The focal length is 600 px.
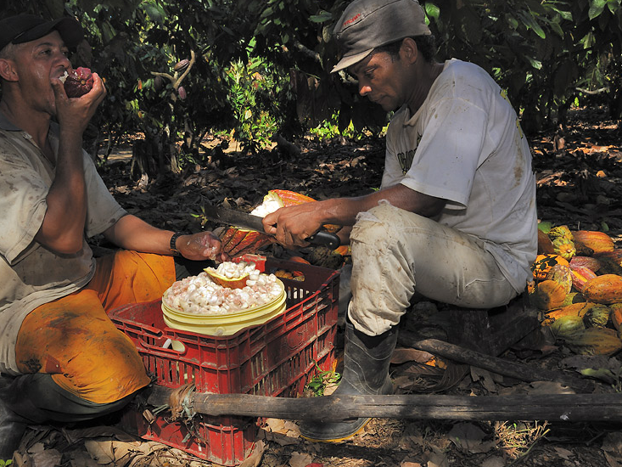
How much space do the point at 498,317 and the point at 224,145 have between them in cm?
709

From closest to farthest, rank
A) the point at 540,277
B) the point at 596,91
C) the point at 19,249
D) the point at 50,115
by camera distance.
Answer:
1. the point at 19,249
2. the point at 50,115
3. the point at 540,277
4. the point at 596,91

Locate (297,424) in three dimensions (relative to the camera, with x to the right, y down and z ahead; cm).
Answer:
(-6, 79, 248)

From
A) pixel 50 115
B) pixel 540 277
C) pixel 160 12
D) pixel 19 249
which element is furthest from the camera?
pixel 160 12

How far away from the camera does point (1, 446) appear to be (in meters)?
2.22

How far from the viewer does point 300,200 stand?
10.2 ft

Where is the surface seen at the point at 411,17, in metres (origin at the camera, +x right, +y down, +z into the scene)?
(0.41, -0.89, 2.52)

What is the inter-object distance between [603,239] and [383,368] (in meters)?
2.37

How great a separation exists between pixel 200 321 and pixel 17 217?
78 centimetres

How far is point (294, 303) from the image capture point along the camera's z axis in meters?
2.77

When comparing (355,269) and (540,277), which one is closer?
(355,269)

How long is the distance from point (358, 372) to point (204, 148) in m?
7.34

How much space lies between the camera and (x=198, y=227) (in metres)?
4.75

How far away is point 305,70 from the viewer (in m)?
5.74

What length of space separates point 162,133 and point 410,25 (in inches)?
239

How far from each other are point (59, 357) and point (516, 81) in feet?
14.6

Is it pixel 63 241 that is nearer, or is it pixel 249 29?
pixel 63 241

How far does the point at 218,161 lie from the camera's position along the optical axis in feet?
28.6

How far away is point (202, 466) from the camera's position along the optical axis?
221cm

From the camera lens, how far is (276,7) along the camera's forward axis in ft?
17.6

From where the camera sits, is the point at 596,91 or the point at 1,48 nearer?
the point at 1,48

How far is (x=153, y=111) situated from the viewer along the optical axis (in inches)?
320

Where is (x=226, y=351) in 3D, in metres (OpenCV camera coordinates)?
(-0.30, 0.42, 2.10)
